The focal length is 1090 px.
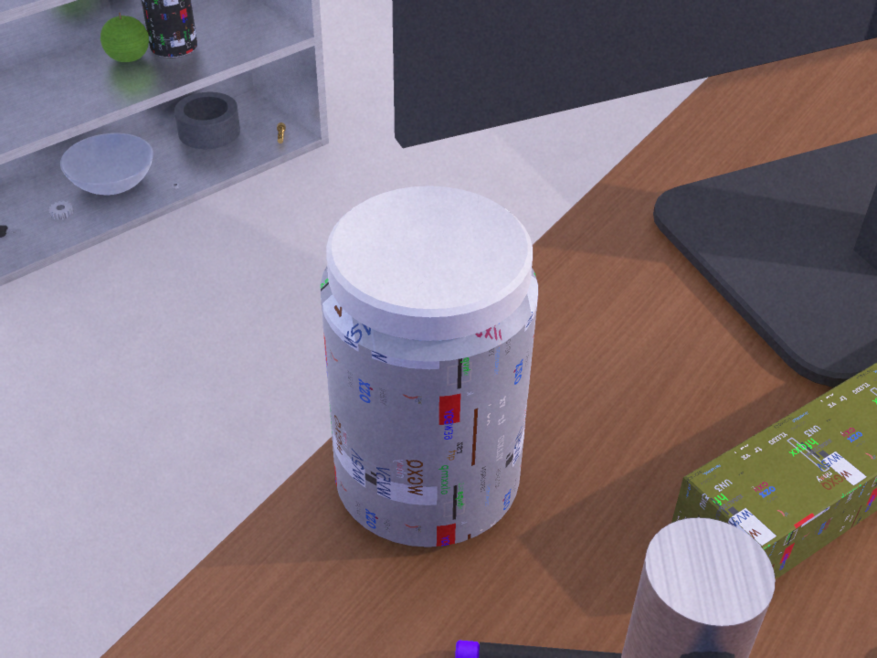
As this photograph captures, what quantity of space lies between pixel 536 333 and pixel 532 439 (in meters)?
0.073

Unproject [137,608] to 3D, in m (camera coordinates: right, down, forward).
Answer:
(-0.338, 0.313, 1.221)

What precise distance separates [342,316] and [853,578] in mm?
243

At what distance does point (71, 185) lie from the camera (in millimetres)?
1780

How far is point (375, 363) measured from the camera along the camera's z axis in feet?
1.274

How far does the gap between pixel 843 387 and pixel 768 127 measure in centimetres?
27.4

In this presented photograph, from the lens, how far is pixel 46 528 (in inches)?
51.13

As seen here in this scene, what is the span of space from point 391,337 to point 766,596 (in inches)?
8.55

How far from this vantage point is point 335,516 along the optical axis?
0.474 meters

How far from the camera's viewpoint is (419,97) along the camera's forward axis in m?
0.416

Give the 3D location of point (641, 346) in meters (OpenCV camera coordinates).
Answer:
(0.104, 0.009, 0.555)

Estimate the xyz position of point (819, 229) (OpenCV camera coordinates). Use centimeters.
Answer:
(21.5, -5.6, 61.2)

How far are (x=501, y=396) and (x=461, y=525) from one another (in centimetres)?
7.1

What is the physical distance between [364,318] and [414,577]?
129 mm

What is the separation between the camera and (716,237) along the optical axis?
606 millimetres

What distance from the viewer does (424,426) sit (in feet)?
1.327

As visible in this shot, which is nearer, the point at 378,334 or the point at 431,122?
the point at 378,334

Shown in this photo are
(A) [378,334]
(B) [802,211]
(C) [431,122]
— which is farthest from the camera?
(B) [802,211]

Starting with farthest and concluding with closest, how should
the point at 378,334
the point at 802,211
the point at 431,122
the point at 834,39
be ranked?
the point at 802,211 → the point at 834,39 → the point at 431,122 → the point at 378,334

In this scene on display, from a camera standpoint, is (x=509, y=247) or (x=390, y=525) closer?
(x=509, y=247)

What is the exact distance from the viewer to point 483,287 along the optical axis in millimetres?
380

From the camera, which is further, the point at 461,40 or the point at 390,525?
the point at 390,525

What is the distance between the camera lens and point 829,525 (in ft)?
1.480
